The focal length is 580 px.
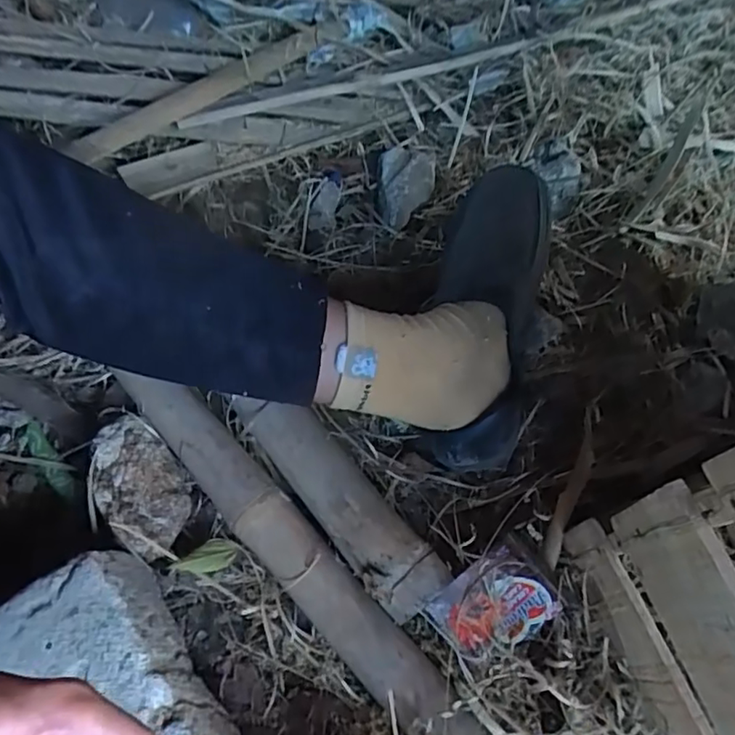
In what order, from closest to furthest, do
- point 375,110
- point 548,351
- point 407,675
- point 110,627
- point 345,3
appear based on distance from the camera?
point 110,627 → point 407,675 → point 548,351 → point 375,110 → point 345,3

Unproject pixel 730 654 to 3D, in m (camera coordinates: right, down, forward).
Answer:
(0.173, 0.136, 0.275)

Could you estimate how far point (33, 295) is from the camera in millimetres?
380

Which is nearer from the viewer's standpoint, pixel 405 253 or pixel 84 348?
pixel 84 348

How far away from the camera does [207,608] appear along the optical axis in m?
0.460

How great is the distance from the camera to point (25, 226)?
0.356 meters

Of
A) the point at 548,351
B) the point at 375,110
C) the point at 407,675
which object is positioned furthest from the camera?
the point at 375,110

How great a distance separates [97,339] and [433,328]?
0.244m

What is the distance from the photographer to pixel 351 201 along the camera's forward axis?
607 mm

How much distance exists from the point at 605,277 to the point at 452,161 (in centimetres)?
21.1

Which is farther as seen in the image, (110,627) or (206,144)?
(206,144)

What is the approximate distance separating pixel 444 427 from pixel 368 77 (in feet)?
1.326

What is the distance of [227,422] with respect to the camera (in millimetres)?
509

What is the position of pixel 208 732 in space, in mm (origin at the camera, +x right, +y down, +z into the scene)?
(-100, 228, 361)

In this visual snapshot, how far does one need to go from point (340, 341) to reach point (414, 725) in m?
0.270

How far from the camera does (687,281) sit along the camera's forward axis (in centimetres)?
56.4

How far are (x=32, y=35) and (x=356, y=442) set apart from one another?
0.583 metres

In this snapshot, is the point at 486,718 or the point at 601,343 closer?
the point at 486,718

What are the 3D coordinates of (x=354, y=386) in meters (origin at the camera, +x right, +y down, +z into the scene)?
(-0.010, 0.014, 0.434)

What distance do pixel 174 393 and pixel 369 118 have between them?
373 millimetres

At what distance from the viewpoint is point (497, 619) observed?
1.412ft

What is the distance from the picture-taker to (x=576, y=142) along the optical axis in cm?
63.4

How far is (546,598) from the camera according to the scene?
16.88 inches
